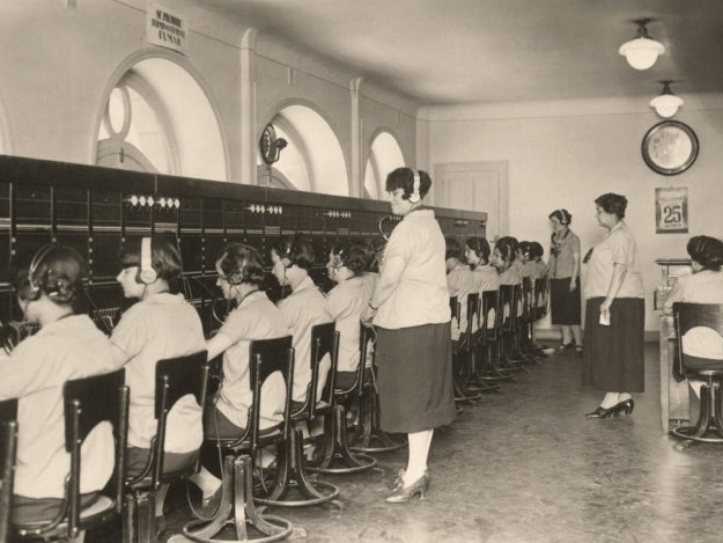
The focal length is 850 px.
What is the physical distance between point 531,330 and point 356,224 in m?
3.36

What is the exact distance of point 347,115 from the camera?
9.02 m

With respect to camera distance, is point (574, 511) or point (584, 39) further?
point (584, 39)

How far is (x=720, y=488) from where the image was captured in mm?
4377

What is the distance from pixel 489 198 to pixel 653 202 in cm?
207

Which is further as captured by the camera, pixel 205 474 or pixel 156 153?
pixel 156 153

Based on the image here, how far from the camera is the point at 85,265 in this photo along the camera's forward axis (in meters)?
2.79

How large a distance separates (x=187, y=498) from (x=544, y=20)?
15.6 feet

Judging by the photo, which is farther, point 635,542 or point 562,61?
point 562,61

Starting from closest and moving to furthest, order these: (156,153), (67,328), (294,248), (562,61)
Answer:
(67,328)
(294,248)
(156,153)
(562,61)

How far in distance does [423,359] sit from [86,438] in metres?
1.93

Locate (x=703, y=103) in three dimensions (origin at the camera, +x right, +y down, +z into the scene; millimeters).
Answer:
(4222, -2068, 10499)

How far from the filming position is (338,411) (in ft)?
15.4

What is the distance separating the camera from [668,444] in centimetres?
532

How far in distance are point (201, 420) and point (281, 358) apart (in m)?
0.50

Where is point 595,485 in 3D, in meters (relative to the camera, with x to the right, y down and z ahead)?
(1.21, 1.11, 4.42)

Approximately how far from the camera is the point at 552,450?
5166 mm

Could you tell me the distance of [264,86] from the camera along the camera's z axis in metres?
7.21

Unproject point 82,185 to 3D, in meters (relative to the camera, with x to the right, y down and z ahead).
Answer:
(-1.27, -0.39, 3.89)

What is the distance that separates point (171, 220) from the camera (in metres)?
4.59

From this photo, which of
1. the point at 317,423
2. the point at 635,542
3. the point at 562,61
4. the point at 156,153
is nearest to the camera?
the point at 635,542

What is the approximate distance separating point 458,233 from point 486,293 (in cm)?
309

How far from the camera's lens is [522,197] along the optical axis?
11.2 metres
